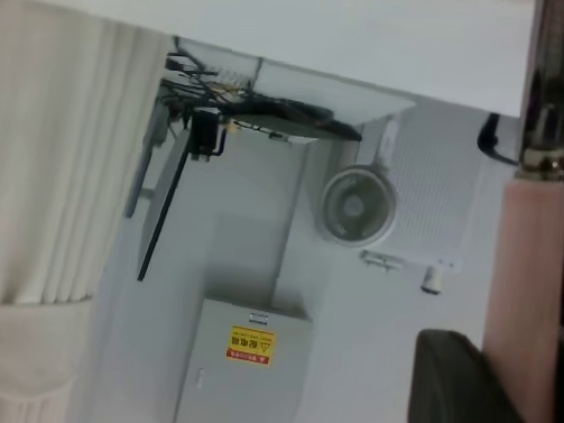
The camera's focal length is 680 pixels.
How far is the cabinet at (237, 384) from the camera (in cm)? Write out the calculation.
True size ≈ 56.6 cm
Edge pixels: (187, 372), (299, 399)
Size in the image = √((299 - 187)² + (399 - 372)²) = 115 px
Depth = focal length · true size / size in the image = 680 · 56.6 / 115 = 334.7 cm
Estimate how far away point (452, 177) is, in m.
2.959
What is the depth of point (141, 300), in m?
3.364
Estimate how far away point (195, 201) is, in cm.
330.1
